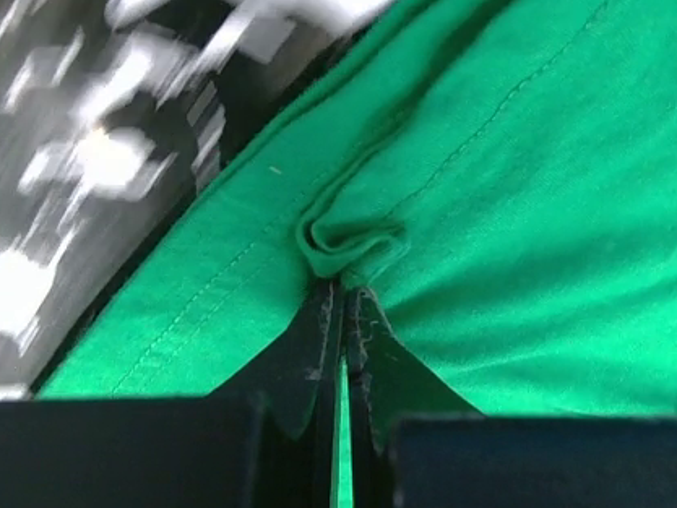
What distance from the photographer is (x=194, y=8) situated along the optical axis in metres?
0.102

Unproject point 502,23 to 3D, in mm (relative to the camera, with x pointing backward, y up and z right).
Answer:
(-116, 43, 31)

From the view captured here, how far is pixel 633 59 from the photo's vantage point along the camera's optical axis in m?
0.127

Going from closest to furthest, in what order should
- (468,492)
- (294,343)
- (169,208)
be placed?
1. (468,492)
2. (294,343)
3. (169,208)

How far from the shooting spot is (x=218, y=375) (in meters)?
0.161

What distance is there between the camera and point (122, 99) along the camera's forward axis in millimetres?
110

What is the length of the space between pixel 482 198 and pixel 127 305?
8.3cm

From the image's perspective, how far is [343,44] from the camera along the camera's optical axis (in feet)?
0.370

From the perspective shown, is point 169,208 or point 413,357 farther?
point 169,208

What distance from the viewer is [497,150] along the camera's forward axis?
134 millimetres

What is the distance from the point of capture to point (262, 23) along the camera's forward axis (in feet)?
0.350

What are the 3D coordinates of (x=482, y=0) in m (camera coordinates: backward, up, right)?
(-0.114, 0.047, 0.027)

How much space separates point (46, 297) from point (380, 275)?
7.3 cm

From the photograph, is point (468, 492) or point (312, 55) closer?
point (468, 492)

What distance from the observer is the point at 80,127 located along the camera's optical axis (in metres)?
0.112

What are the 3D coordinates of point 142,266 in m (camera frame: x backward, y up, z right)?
(-0.135, -0.003, -0.041)

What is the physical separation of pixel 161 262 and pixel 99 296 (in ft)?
0.051

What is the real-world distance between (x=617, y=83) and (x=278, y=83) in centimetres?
7.2

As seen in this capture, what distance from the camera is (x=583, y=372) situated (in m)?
0.202

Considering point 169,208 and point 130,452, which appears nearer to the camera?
point 130,452

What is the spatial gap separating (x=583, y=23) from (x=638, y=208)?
0.187 ft

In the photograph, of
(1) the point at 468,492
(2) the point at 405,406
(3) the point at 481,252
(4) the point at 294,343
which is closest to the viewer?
(1) the point at 468,492

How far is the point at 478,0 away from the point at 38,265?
0.100 meters
